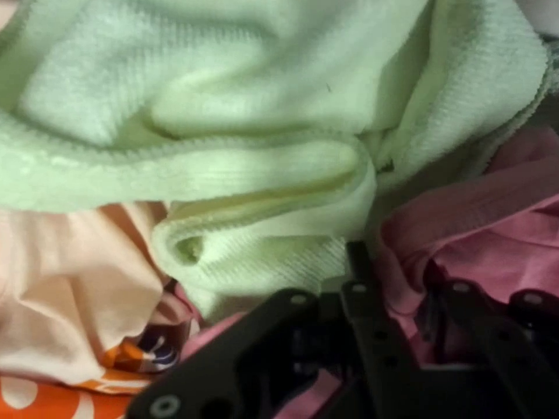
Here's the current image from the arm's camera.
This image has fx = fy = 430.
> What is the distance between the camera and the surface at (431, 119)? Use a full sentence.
The image puts the surface at (431, 119) at a depth of 14.3cm.
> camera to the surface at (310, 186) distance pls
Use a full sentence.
From the lens, the surface at (310, 186) is about 13.6cm away.
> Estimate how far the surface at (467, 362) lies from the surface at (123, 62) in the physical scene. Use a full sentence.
The segment joining the surface at (123, 62) and the surface at (467, 362) has a length of 11.5cm.
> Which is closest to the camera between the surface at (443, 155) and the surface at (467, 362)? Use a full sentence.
In this photo, of the surface at (443, 155) and the surface at (467, 362), the one closer to the camera is the surface at (467, 362).
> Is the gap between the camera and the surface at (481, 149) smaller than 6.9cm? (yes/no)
No.
